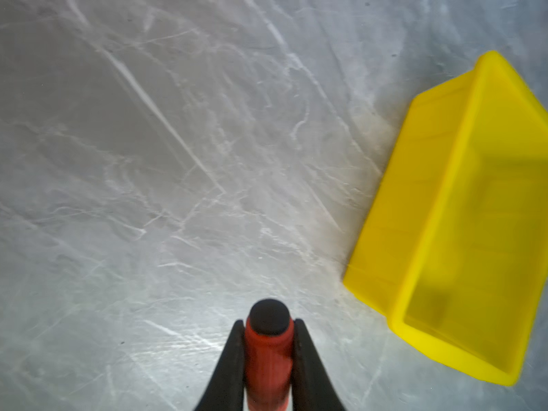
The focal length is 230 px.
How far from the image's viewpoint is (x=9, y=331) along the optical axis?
0.155 metres

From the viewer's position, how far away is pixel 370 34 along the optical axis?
0.248 m

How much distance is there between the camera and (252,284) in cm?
21.3

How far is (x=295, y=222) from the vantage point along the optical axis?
0.225 meters

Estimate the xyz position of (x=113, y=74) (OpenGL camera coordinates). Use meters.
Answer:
(-0.121, 0.092, -0.170)

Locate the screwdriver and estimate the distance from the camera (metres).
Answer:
(269, 358), 0.071 metres

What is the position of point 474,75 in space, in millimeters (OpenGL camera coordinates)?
(171, 104, -198)

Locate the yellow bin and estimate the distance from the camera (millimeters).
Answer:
(464, 213), 301 millimeters

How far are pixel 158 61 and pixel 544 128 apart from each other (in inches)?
14.51

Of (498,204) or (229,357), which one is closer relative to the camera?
(229,357)

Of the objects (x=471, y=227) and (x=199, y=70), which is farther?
(x=471, y=227)

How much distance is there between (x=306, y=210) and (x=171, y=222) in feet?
0.403

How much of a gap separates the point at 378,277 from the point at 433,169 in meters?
0.099

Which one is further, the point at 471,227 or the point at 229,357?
the point at 471,227

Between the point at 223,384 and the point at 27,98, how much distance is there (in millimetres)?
214

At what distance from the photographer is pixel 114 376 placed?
17.8cm

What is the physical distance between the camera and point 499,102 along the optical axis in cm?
23.0

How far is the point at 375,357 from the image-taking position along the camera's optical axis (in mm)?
265

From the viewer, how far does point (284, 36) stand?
21.5cm
